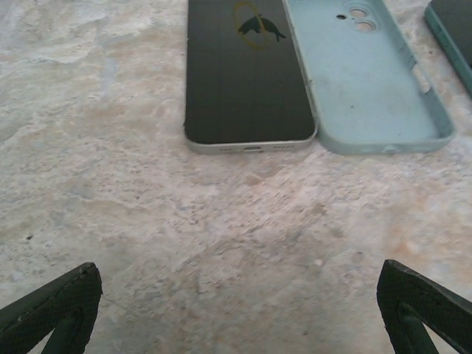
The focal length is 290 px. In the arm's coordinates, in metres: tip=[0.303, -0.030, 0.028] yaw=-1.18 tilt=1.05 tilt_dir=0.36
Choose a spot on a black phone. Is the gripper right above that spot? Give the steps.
Black phone: at (247, 81)
Going straight down, the gripper lands at: (235, 292)
Offset right in the picture ≈ 0.006 m
Offset up in the picture ≈ 0.115 m
Picture right, in the arm's axes = (cos(yaw), sin(yaw)) = (cos(-1.18), sin(-1.18)) = (0.381, -0.925)
Picture up, in the arm's axes = (-sin(yaw), cos(yaw)) = (0.925, 0.381)
Move = offset right * picture right + offset up * picture up = 0.006 * (0.381, -0.925) + 0.115 * (0.925, 0.381) = (0.109, 0.038) m
Target = tip + move = (0.303, -0.030) + (0.109, 0.038) = (0.412, 0.008) m
Length of the move = sqrt(0.109^2 + 0.038^2) = 0.115 m
Lined up (within 0.02 m)? 0.115 >= 0.02, so no
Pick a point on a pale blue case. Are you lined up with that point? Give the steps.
Pale blue case: at (365, 81)
Going straight down, the gripper lands at: (235, 292)
Offset right in the picture ≈ 0.083 m
Offset up in the picture ≈ 0.127 m
Picture right, in the arm's axes = (cos(yaw), sin(yaw)) = (cos(-1.18), sin(-1.18)) = (0.381, -0.925)
Picture up, in the arm's axes = (-sin(yaw), cos(yaw)) = (0.925, 0.381)
Move = offset right * picture right + offset up * picture up = 0.083 * (0.381, -0.925) + 0.127 * (0.925, 0.381) = (0.149, -0.028) m
Target = tip + move = (0.303, -0.030) + (0.149, -0.028) = (0.452, -0.058) m
Length of the move = sqrt(0.149^2 + (-0.028)^2) = 0.152 m
Lined up (within 0.02 m)? 0.152 >= 0.02, so no
